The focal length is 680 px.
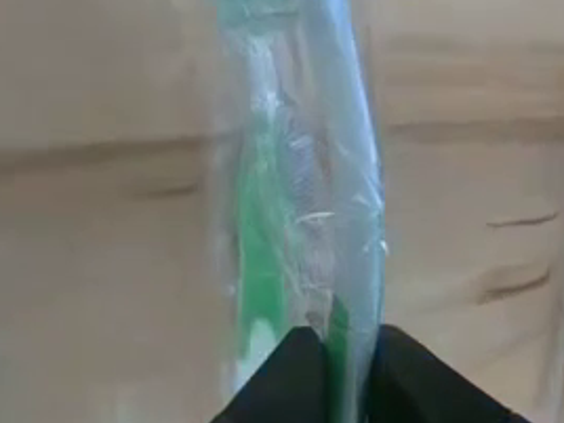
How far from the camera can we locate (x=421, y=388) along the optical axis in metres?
0.080

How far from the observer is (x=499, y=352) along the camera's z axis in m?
0.209

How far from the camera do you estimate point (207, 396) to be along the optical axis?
17.9 cm

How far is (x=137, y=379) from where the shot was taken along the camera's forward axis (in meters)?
0.171

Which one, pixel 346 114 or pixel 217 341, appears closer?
pixel 346 114

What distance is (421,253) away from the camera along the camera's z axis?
0.189 metres

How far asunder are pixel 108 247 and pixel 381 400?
0.092 meters

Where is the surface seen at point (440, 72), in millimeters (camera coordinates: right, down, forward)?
(41, -35, 176)

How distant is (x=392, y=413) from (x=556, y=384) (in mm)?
163

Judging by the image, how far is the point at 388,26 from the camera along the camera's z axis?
0.548ft

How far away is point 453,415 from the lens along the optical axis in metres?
0.073

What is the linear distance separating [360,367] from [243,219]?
0.257 feet

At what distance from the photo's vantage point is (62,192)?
5.99 inches

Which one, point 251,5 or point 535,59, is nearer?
point 251,5

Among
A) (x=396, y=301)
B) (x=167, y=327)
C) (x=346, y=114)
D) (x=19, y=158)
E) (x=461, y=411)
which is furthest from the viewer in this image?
(x=396, y=301)

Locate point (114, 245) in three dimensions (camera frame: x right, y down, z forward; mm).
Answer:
(-39, 8, 159)

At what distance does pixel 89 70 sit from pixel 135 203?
0.102 feet

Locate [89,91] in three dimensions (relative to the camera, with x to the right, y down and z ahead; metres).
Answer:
(-0.041, -0.026, 0.148)

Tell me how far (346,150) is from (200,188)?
0.192 feet

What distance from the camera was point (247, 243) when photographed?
0.558 ft

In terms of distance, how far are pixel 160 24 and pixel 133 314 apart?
0.068m

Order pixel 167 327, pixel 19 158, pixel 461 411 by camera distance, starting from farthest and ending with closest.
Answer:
1. pixel 167 327
2. pixel 19 158
3. pixel 461 411

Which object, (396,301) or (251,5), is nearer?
(251,5)
